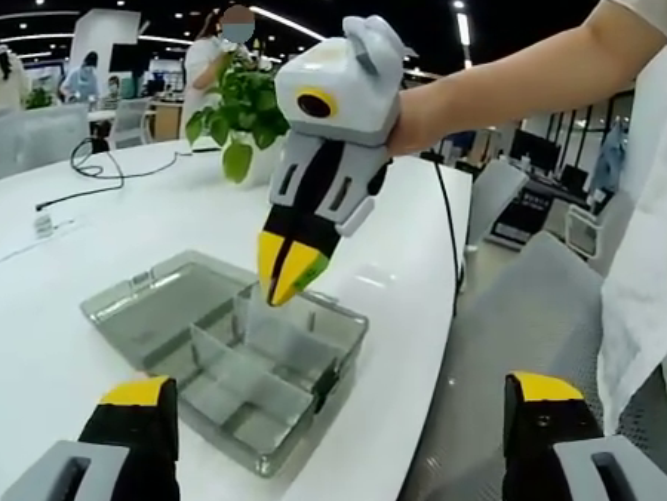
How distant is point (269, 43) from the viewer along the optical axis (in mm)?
4631

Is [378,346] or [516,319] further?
[378,346]

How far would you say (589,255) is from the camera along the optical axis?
1718 millimetres

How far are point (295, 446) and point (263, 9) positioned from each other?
5.81 metres

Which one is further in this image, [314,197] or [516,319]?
[516,319]

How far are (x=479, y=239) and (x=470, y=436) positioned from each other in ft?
3.23

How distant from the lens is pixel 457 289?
1.547 ft

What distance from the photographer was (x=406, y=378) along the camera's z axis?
0.28 meters

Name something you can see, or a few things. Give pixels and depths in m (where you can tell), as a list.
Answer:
- box [288, 430]: 0.167 m
- potted plant [237, 111]: 0.632 m
- divider [277, 319]

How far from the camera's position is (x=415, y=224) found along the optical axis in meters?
0.69

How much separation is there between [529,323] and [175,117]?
4926mm

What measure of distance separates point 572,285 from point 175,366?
1.131 ft

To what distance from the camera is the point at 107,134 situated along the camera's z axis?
2141 millimetres

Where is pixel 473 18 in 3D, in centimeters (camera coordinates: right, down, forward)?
(200.6, -331.9, 323.4)

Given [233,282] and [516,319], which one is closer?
[516,319]

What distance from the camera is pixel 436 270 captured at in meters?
0.50

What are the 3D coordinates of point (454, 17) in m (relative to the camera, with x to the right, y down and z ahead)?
(1.761, -3.405, 3.377)

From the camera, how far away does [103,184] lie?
1.977ft
